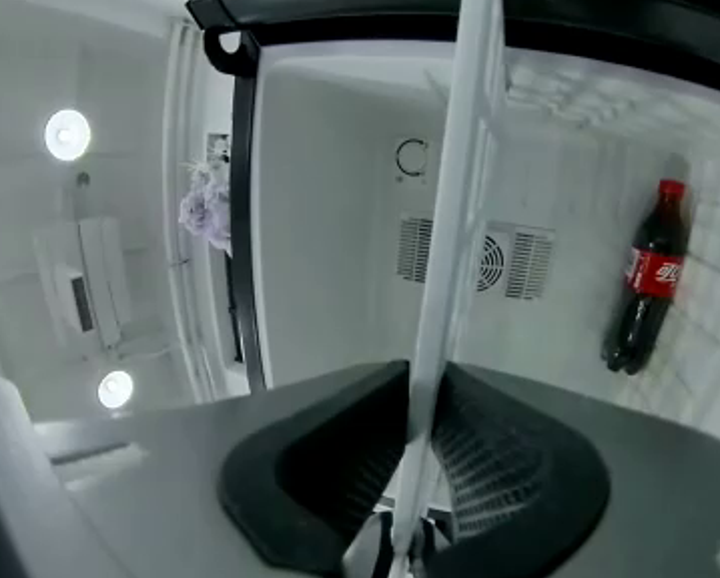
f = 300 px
### What's the camera's distance to the round vent located at (490, 263)?
343 millimetres

